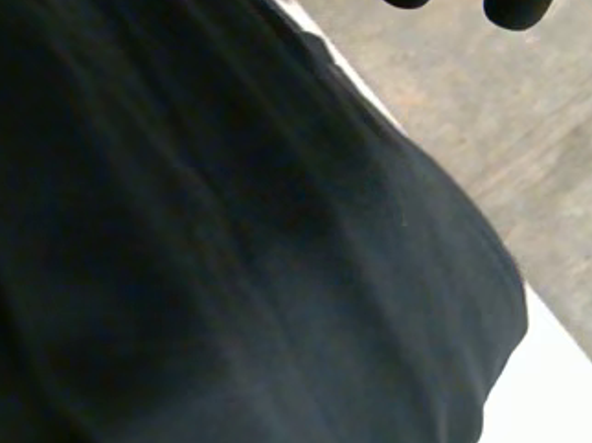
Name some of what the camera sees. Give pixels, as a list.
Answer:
- dark cloth [208,293]

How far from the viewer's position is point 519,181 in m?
0.723

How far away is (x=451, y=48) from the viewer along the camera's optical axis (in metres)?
0.762

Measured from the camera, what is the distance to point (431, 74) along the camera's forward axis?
770 mm

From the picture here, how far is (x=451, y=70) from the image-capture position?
760 millimetres

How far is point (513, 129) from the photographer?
2.394 feet

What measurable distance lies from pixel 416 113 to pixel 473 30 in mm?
94

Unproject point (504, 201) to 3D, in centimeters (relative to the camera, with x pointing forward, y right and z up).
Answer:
(72.8, 19.5, 1.8)

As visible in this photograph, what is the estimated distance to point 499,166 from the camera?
2.405 ft

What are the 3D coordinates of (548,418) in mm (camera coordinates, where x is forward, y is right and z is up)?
(410, 134, -106)

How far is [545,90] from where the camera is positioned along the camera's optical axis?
720 mm

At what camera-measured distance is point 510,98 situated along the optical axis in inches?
28.84
